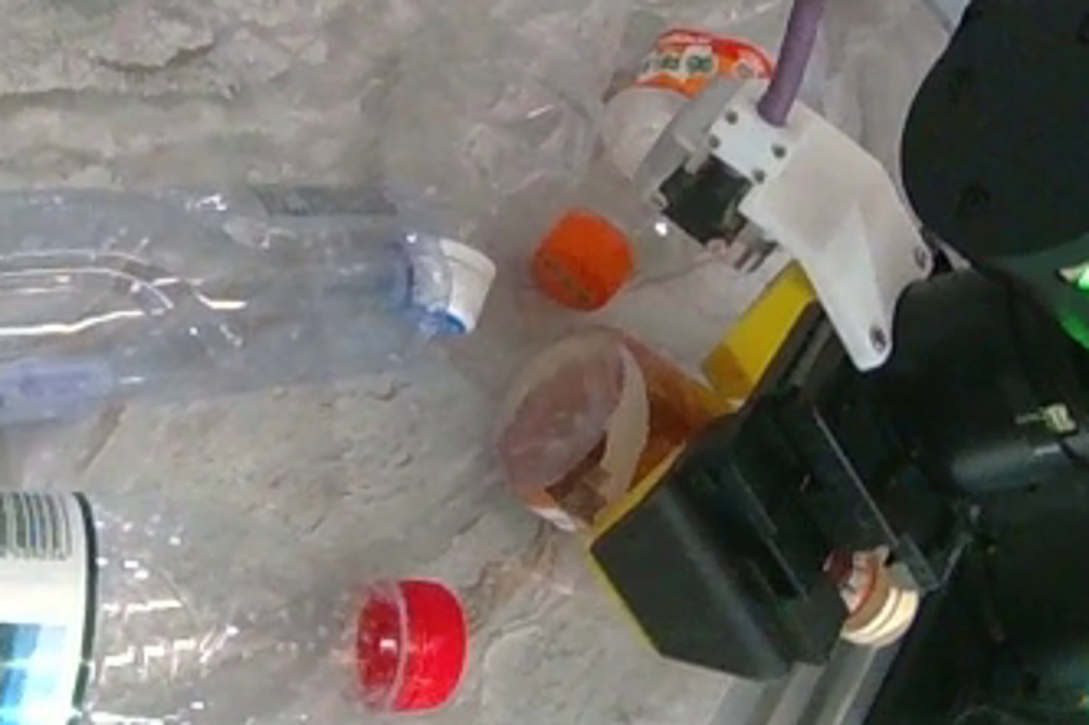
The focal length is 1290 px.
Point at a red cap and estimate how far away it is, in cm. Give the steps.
Pixel: (411, 621)
Edges: (411, 582), (411, 710)
Apparent size = 710 − 582 = 128 px
Physical size ≈ 3.1 cm
Distance from the camera = focal length × physical size / apparent size = 1290 × 3.1 / 128 = 31.2 cm
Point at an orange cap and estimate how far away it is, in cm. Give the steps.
Pixel: (585, 257)
Edges: (555, 297), (614, 223)
Apparent size = √((614 − 555)² + (297 − 223)²) = 95 px
Physical size ≈ 3.2 cm
Distance from the camera = focal length × physical size / apparent size = 1290 × 3.2 / 95 = 43.5 cm
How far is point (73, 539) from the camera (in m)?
0.272
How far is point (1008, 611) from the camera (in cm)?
46.9
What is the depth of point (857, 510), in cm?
30.5
